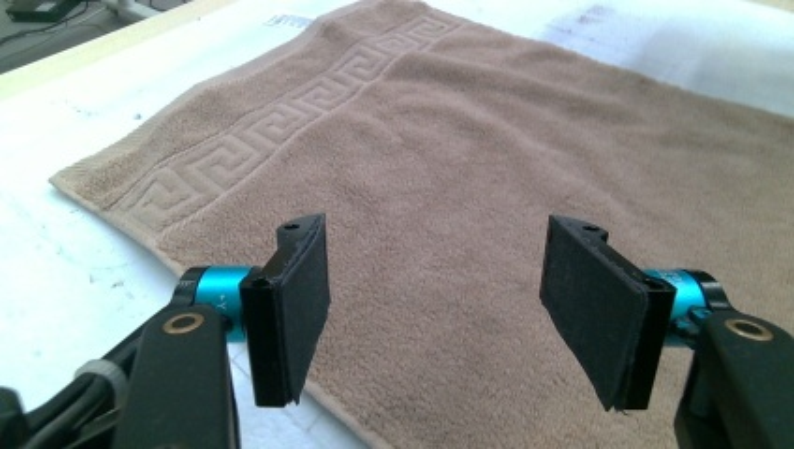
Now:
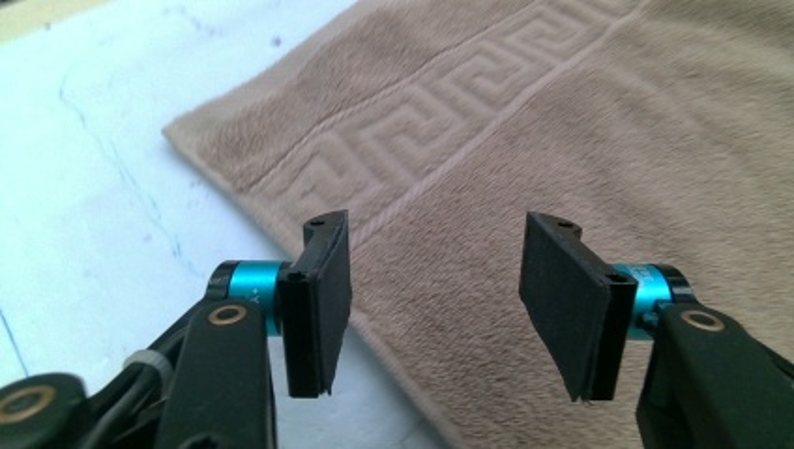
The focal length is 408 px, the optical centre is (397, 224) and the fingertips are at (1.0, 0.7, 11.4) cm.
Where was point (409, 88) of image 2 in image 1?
[224, 137]
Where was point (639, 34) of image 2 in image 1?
[378, 90]
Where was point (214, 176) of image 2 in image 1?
[87, 204]
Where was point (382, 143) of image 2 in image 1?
[203, 171]
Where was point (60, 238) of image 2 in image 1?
out of view
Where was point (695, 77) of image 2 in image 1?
[405, 113]
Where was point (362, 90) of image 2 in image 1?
[190, 141]
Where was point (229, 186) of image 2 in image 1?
[97, 207]
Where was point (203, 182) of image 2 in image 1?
[79, 209]
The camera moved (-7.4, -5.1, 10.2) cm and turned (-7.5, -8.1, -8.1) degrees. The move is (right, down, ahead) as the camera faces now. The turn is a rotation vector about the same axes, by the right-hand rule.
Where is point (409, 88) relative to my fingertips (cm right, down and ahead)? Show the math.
Same point in image 1: (224, 137)
Lens distortion: small
Corrected for the turn = (224, 137) rotated by (7.5, 8.1, 8.1) degrees = (300, 65)
Disparity in x = 300 - 409 = -109 px
Pixels from centre = 300 - 397 = -97 px
Depth = (focal length * move right - pixels from centre * move ahead) / disparity = (408 * (-7.4) - (-97) * 10.2) / (-109) = (-3019.2 - (-989.4)) / (-109) = -2029.8 / (-109) = 18.6 cm
Right of the camera = (x - centre x) * depth / focal length = (409 - 397) * 18.6 / 408 = 0.5 cm
Down from the camera = (y - centre y) * depth / focal length = (88 - 224) * 18.6 / 408 = -6.2 cm
Offset = (right, down, depth) - fingertips = (0.5, -6.2, 18.6) - (1.0, 0.7, 11.4) = (-0.5, -6.9, 7.2) cm
Is that point where the fingertips would close? no
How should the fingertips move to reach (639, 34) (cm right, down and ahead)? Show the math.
Same point in image 1: (378, 90)
Lens distortion: small
Corrected for the turn = (378, 90) rotated by (7.5, 8.1, 8.1) degrees = (460, 29)
Disparity in x = 460 - 639 = -179 px
Pixels from centre = 460 - 397 = 63 px
Depth = (focal length * move right - pixels from centre * move ahead) / disparity = (408 * (-7.4) - 63 * 10.2) / (-179) = (-3019.2 - 642.6) / (-179) = -3661.8 / (-179) = 20.5 cm
Right of the camera: about 12.4 cm
Down from the camera: about -9.6 cm
Offset = (right, down, depth) - fingertips = (12.4, -9.6, 20.5) - (1.0, 0.7, 11.4) = (11.4, -10.3, 9.1) cm
Is that point where the fingertips would close? no
